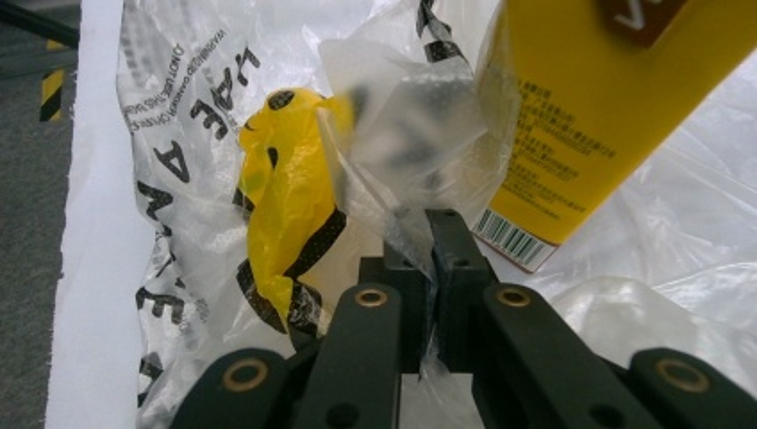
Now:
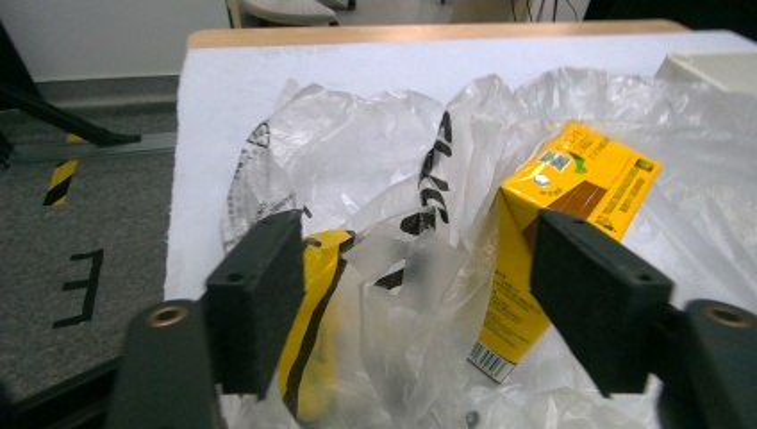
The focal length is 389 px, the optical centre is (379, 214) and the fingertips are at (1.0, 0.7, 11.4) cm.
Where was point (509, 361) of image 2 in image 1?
[548, 243]
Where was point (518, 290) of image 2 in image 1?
[573, 118]
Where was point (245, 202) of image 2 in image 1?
[154, 49]
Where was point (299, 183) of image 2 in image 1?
[231, 13]
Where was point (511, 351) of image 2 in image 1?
[553, 227]
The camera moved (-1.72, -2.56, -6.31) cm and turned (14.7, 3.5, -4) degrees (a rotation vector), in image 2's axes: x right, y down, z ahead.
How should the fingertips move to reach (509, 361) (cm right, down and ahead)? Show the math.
Same point in image 1: (548, 243)
Lens distortion: small
With the camera's turn undone = (548, 243) rotated by (-14.7, -3.5, 4) degrees = (523, 357)
Parallax in x = 523 - 509 = 14 px
Pixels from centre = 523 - 379 = 144 px
Depth = (focal length * move right - pixels from centre * move ahead) / parallax = (389 * (-1.72) - 144 * (-6.31)) / 14 = (-669.08 - (-908.64)) / 14 = 239.56 / 14 = 17.1 cm
Right of the camera = (x - centre x) * depth / focal length = (509 - 379) * 17.1 / 389 = 5.7 cm
Down from the camera = (y - centre y) * depth / focal length = (361 - 214) * 17.1 / 389 = 6.5 cm
Offset = (right, down, depth) - fingertips = (5.7, 6.5, 17.1) - (1.0, 0.7, 11.4) = (4.7, 5.8, 5.7) cm
Is that point where the fingertips would close? no
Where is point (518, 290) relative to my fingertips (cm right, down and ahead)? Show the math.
Same point in image 1: (573, 118)
Lens distortion: small
With the camera's turn undone = (573, 118) rotated by (-14.7, -3.5, 4) degrees = (542, 233)
Parallax in y = 233 - 290 = -57 px
Pixels from centre = 233 - 214 = 19 px
Depth = (focal length * move down - pixels from centre * move ahead) / parallax = (389 * (-2.56) - 19 * (-6.31)) / (-57) = (-995.84 - (-119.89)) / (-57) = -875.95 / (-57) = 15.4 cm
Right of the camera = (x - centre x) * depth / focal length = (518 - 379) * 15.4 / 389 = 5.5 cm
Down from the camera = (y - centre y) * depth / focal length = (290 - 214) * 15.4 / 389 = 3.0 cm
Offset = (right, down, depth) - fingertips = (5.5, 3.0, 15.4) - (1.0, 0.7, 11.4) = (4.5, 2.3, 4.0) cm
Is that point where the fingertips would close? no
